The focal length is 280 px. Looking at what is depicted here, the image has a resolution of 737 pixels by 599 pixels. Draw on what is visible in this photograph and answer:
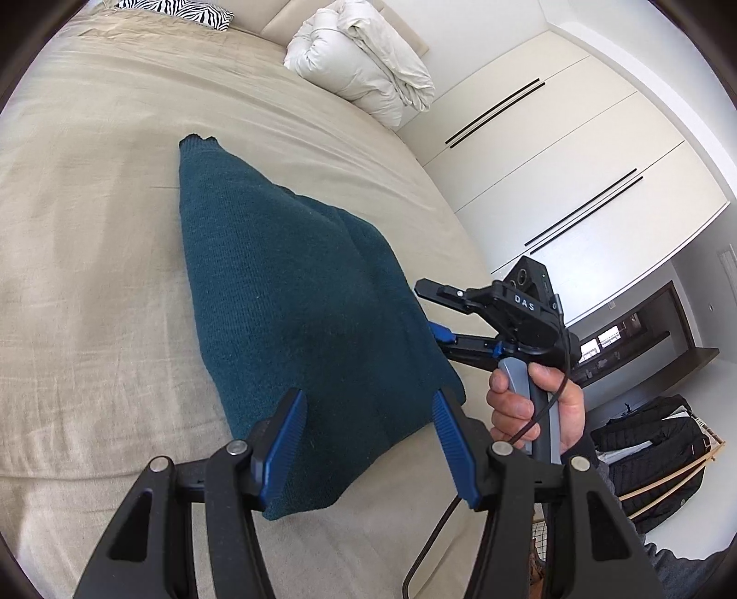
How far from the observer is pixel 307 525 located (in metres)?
0.146

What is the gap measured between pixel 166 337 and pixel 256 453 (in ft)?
0.396

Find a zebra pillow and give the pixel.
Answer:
(184, 12)

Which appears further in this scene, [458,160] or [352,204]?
[458,160]

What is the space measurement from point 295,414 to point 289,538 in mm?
112

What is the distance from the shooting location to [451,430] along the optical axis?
0.088 m

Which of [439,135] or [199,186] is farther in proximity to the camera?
[439,135]

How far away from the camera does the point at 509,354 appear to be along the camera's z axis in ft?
0.820

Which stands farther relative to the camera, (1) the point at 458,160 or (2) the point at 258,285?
(1) the point at 458,160

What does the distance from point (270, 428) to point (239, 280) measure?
0.095 m

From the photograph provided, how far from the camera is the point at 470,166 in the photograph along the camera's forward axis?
1.776 metres

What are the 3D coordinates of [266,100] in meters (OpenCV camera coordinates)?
(-0.215, -0.446, 0.425)

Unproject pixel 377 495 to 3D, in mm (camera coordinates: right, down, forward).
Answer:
(5, 145, 198)

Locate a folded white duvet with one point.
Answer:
(364,64)

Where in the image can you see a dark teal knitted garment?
(295, 295)

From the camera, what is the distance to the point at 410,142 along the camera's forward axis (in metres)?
2.088

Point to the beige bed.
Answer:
[92,230]

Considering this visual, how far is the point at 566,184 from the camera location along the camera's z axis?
1.344m

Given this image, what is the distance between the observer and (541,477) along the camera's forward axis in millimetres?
61

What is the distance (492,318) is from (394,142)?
114.8 centimetres

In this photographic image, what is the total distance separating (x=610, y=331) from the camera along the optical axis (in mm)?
2836

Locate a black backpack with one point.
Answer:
(654, 460)
